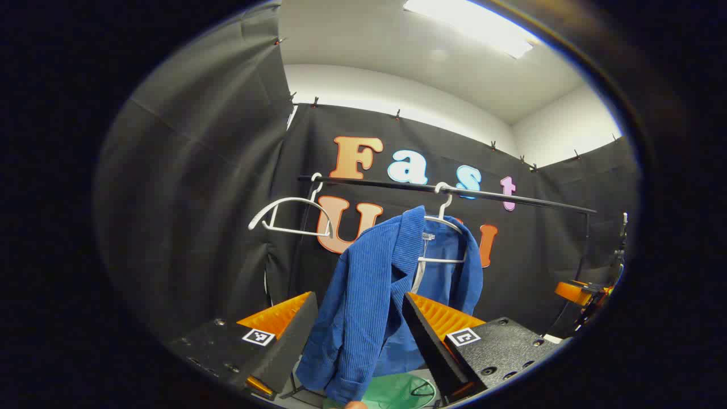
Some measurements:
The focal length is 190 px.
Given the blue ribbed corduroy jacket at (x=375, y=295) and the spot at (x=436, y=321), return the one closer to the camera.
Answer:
The spot at (x=436, y=321) sits closer.
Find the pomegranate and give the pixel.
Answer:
I don't see any pomegranate in this image.
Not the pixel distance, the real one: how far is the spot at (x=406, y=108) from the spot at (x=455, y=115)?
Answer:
~591 millimeters
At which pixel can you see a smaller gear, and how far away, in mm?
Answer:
This photo doesn't show any smaller gear.
